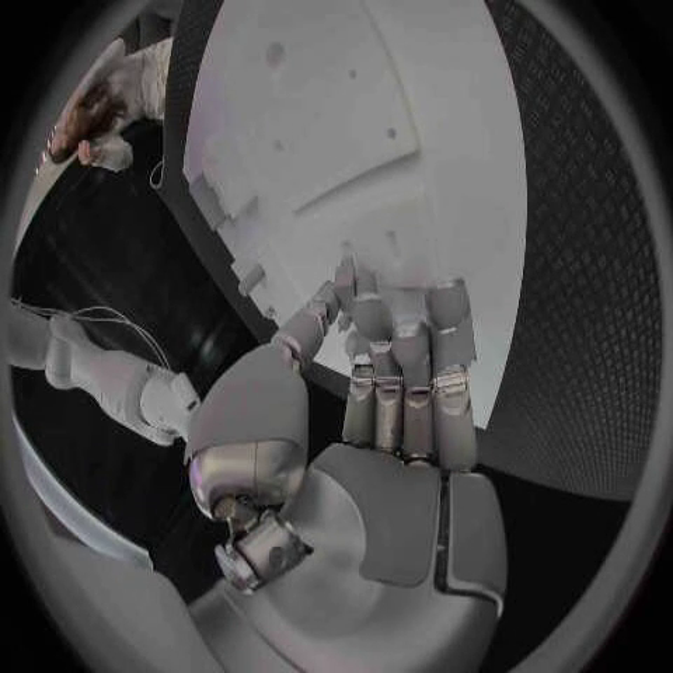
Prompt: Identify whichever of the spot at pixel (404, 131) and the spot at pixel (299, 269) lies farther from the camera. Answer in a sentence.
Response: Seen from the camera, of the spot at pixel (404, 131) and the spot at pixel (299, 269) the further one is the spot at pixel (299, 269).

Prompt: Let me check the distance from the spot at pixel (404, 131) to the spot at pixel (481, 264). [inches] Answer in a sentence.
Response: The real-world distance between the spot at pixel (404, 131) and the spot at pixel (481, 264) is approximately 2.8 in.

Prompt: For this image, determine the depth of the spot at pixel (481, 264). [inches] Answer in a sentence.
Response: Along the camera's viewing axis, the spot at pixel (481, 264) is 3.5 in out.

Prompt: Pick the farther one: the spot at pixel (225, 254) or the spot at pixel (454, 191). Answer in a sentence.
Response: Comparing the spot at pixel (225, 254) with the spot at pixel (454, 191), the object at greater depth is the spot at pixel (225, 254).

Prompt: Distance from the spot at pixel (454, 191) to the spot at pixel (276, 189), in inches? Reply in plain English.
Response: Straight-line distance, the spot at pixel (276, 189) to the spot at pixel (454, 191): 5.4 in.

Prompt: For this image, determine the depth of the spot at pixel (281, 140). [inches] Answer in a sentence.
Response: The spot at pixel (281, 140) lies at roughly 4.1 in from the camera.

